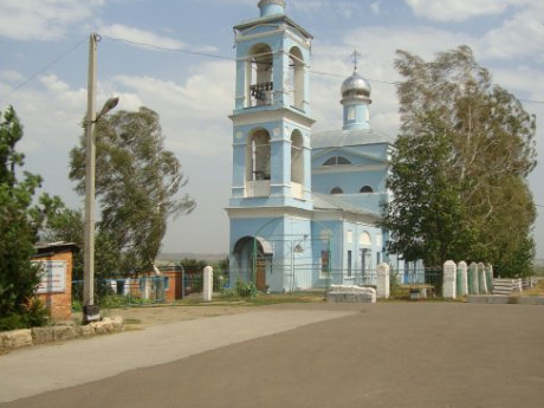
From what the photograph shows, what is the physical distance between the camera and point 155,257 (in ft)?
102

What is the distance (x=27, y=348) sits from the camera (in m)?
10.8

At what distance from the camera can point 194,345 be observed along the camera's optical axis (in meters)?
10.6

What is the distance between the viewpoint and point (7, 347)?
10.7m

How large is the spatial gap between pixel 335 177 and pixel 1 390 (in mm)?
33842

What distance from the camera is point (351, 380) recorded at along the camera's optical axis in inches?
287

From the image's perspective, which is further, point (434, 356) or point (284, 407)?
point (434, 356)

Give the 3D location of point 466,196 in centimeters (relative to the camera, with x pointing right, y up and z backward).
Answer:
(945, 34, -2988)

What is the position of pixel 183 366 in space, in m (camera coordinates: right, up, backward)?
(-1.23, -2.26, -8.55)

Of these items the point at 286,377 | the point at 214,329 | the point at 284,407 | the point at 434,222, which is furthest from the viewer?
the point at 434,222

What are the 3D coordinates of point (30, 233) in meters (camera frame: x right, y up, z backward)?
(-4.37, -0.53, -11.12)

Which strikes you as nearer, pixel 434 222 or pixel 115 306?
pixel 115 306

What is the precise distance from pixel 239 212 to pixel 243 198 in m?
0.73

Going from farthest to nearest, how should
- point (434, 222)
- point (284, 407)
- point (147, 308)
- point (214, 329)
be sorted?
point (434, 222) → point (147, 308) → point (214, 329) → point (284, 407)

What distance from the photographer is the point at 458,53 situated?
1218 inches

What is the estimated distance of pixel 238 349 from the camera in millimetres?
9911

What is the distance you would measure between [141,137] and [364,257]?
14154mm

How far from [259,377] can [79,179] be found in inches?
976

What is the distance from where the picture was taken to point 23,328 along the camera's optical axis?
456 inches

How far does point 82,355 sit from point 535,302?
16128mm

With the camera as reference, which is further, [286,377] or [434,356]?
[434,356]

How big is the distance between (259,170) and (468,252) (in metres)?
11.4

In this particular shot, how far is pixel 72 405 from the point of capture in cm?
638
